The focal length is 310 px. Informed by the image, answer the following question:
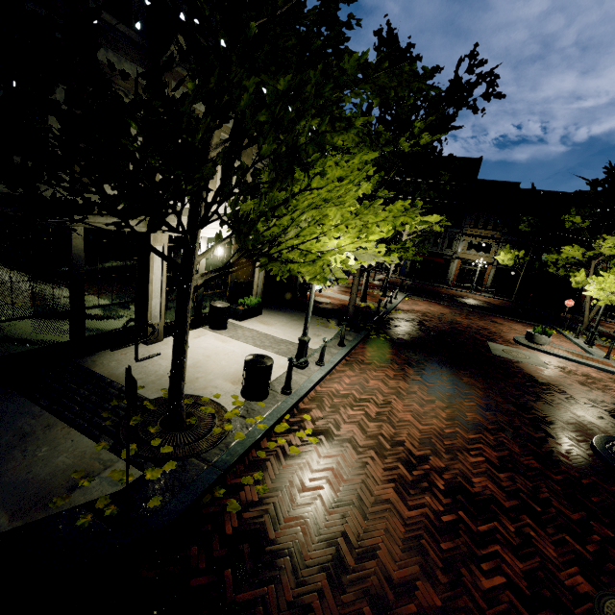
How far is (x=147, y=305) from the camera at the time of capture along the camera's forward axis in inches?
316

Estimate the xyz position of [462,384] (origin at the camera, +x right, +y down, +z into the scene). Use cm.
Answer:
(479, 239, 950)

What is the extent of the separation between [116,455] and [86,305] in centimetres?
402

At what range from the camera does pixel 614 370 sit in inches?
515

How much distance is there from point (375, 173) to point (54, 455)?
1399cm

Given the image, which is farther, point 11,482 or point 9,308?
point 9,308

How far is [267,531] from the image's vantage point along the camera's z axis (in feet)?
13.1

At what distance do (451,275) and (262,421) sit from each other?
121ft

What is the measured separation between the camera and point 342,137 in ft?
14.3

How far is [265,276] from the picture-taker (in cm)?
1410

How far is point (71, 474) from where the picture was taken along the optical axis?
163 inches

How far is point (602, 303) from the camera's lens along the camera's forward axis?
15086 millimetres

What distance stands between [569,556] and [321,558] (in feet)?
11.8

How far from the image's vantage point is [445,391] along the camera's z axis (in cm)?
884

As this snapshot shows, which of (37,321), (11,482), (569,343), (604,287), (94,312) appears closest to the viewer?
(11,482)

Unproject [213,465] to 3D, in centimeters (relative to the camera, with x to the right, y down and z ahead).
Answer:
(-143, 242, 470)

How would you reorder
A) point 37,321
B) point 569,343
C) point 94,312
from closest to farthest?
point 37,321
point 94,312
point 569,343

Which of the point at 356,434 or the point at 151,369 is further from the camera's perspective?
the point at 151,369

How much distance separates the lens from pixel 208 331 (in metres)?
10.1

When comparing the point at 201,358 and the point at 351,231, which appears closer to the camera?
the point at 351,231

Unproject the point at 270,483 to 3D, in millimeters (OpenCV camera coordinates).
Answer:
(-570, 2715, 4734)

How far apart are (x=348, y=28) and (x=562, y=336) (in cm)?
2140

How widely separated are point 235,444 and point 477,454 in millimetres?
4839
